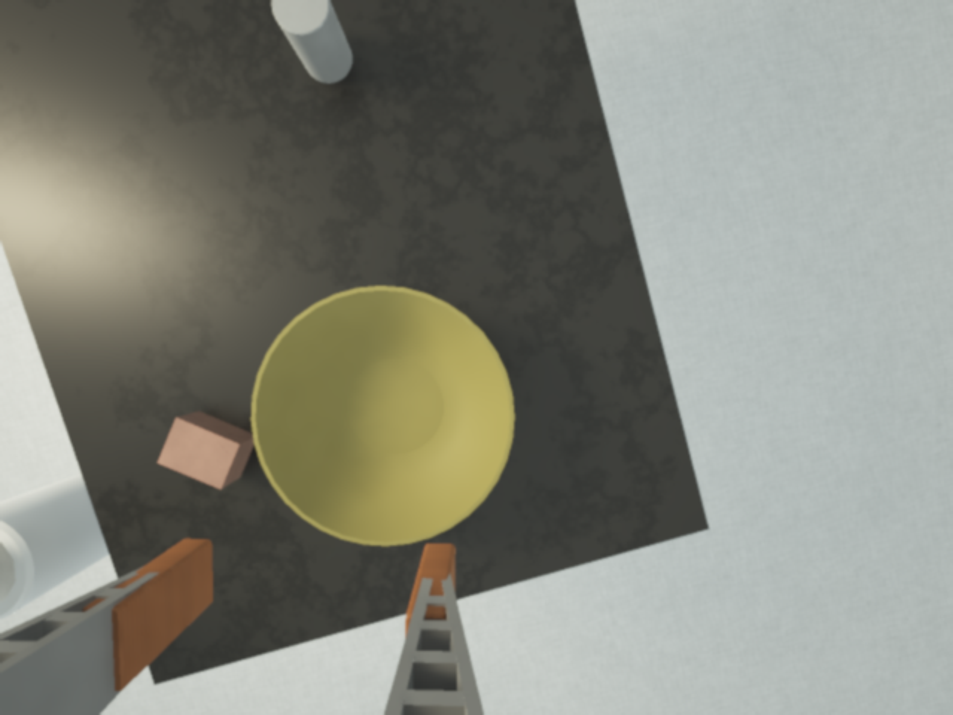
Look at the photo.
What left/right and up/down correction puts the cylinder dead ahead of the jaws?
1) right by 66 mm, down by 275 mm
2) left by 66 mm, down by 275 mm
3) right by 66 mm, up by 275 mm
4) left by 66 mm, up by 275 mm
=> 4
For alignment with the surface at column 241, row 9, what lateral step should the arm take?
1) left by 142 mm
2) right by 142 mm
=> 1
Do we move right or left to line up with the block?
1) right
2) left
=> 2
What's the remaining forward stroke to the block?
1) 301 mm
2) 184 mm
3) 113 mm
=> 2
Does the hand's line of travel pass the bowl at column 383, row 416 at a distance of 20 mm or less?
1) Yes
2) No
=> 2
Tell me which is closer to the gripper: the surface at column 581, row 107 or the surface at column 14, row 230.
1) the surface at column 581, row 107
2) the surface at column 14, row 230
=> 1
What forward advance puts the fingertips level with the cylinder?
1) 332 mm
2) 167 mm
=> 2
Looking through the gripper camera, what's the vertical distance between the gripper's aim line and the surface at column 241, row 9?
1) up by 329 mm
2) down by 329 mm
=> 1
